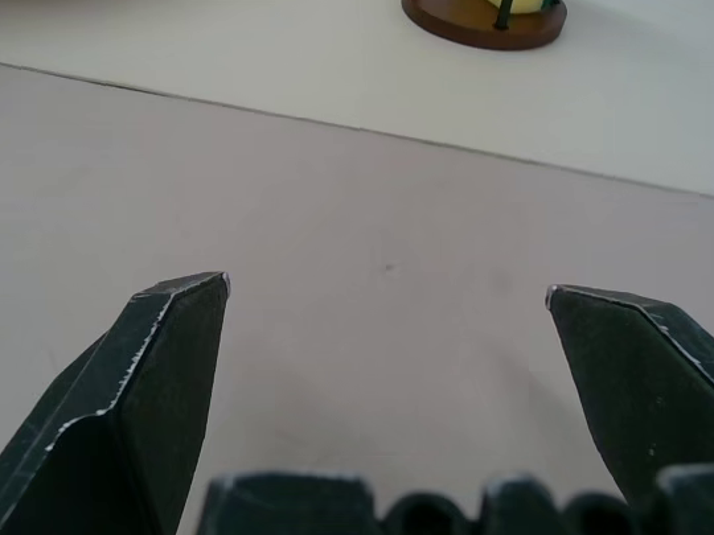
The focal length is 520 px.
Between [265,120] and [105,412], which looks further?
[265,120]

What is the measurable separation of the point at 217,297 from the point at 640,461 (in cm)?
7.4

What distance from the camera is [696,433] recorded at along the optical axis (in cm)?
6.5

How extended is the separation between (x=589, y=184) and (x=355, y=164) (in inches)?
3.90

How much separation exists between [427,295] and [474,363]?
0.096 ft

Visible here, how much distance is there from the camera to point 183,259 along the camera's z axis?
0.543 ft

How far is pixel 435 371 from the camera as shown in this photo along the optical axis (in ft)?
0.455

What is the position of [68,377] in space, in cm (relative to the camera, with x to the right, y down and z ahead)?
(-3.5, 1.3, 6.2)

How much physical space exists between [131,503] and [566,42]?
1.153 feet

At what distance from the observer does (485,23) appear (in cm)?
30.6

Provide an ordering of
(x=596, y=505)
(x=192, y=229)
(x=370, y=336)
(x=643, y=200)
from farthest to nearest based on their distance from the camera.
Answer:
(x=643, y=200), (x=192, y=229), (x=370, y=336), (x=596, y=505)

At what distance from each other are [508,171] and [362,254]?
85 mm

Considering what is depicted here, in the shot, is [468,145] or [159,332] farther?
[468,145]

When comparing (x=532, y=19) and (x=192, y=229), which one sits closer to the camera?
(x=192, y=229)

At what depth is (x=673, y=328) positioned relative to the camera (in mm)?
72

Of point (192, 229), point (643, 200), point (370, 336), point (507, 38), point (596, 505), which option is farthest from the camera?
point (507, 38)

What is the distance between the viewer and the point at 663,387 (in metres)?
0.071

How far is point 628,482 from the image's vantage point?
78 millimetres

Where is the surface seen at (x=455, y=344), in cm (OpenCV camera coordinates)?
(2.8, 2.1, 14.7)

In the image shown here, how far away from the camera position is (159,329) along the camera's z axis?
0.069 meters

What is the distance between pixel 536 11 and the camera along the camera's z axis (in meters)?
0.323

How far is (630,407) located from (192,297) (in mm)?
68

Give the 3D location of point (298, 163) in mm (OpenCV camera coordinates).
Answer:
(-24, -42, 211)
